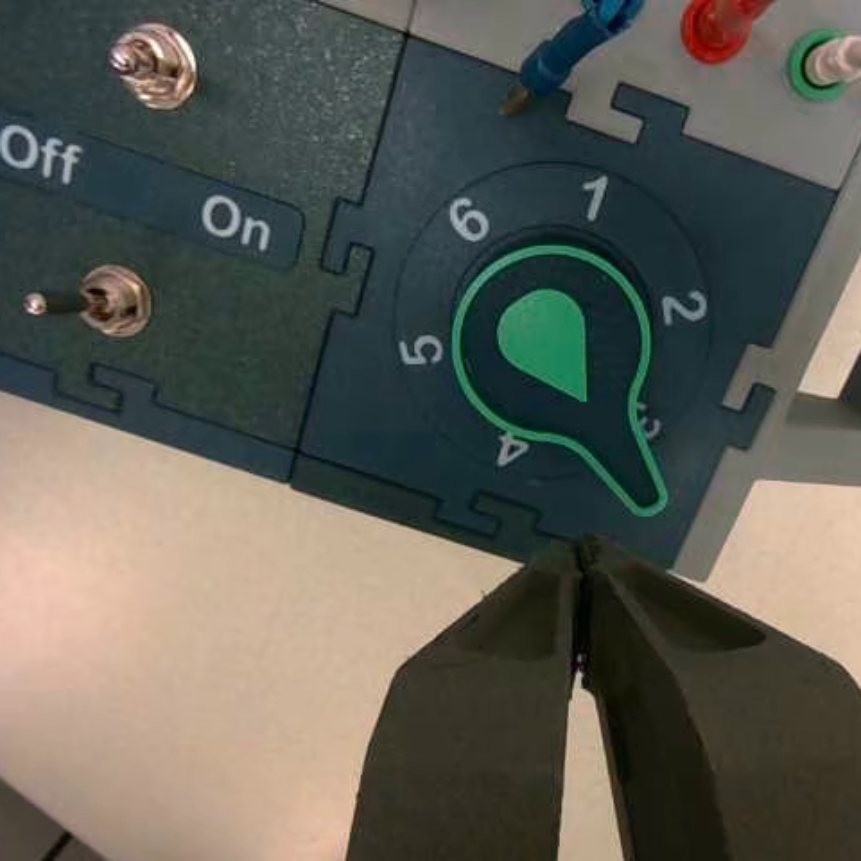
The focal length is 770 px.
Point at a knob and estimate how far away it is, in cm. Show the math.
Position in the image: (558, 365)
Edge pixels: (463, 392), (646, 373)
Size in the image = sqrt((646 - 463)^2 + (392 - 373)^2) = 184 px
Real size: about 3.9 cm
Depth = focal length * real size / size in the image = 770 * 3.9 / 184 = 16.3 cm
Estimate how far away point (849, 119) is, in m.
0.17
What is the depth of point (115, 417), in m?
0.19
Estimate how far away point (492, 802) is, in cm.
6.9
